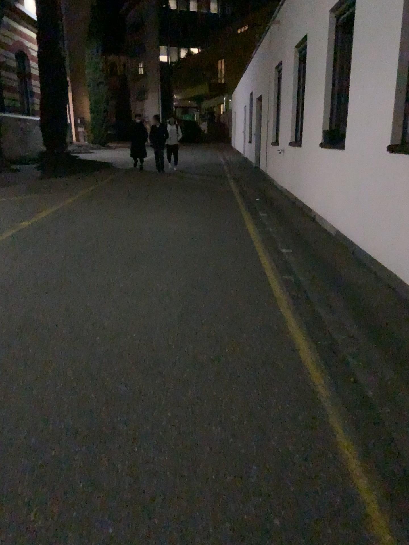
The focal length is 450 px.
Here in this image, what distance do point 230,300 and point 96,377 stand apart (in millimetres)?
1516

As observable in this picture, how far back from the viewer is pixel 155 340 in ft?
10.2

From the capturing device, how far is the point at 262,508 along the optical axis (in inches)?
68.9

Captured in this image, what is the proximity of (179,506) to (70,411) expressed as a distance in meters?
0.83

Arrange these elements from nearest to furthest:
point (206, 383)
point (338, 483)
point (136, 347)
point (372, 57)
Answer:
1. point (338, 483)
2. point (206, 383)
3. point (136, 347)
4. point (372, 57)

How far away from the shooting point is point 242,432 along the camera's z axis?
7.18 ft

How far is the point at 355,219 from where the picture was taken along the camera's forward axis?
4715 mm

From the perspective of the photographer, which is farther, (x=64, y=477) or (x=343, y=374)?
(x=343, y=374)

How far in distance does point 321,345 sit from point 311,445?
3.44 feet

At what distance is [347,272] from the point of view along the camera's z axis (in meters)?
4.31

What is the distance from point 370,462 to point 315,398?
498 mm

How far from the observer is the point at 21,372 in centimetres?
269

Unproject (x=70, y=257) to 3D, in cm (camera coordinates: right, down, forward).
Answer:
(-145, -10, 493)

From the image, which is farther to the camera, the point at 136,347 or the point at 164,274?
the point at 164,274

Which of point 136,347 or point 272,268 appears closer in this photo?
point 136,347

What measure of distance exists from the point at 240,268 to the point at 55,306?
6.15 ft

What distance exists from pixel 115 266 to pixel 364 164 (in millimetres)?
2695

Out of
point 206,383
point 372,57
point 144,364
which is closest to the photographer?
point 206,383

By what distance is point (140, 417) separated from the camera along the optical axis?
2.29 meters

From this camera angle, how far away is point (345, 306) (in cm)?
361

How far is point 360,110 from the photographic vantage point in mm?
4332

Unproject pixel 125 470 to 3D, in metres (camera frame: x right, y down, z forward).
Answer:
(-0.33, 0.87, 1.93)

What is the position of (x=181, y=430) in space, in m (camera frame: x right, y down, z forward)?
(-0.11, 0.79, 2.20)
